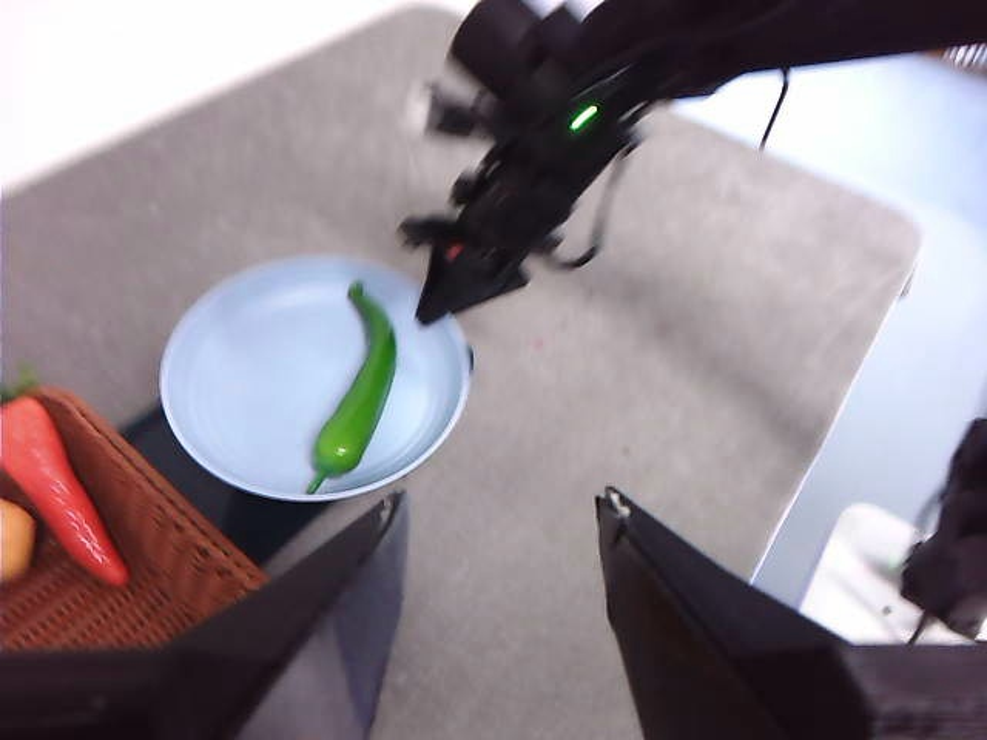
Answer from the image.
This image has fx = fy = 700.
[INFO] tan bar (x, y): No tan bar in view
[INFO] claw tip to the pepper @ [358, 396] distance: 0.442 metres
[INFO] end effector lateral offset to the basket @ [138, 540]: Left 0.243 metres
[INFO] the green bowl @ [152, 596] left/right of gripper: Not in frame
